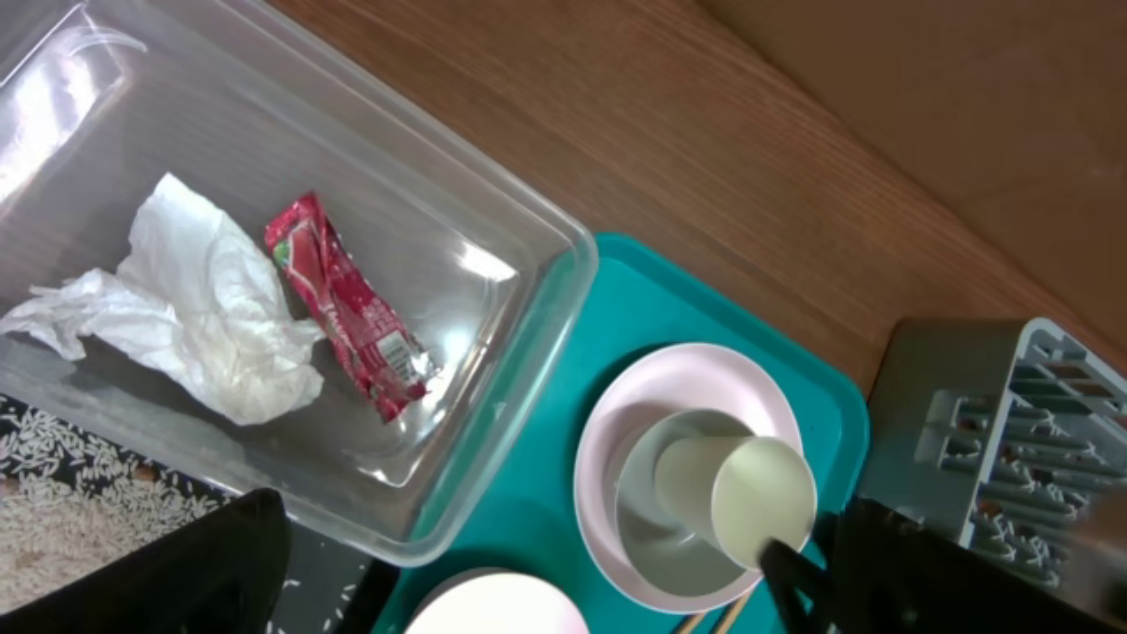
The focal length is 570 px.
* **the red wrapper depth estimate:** 13.0 in.
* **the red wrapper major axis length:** 5.1 in.
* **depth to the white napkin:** 11.3 in.
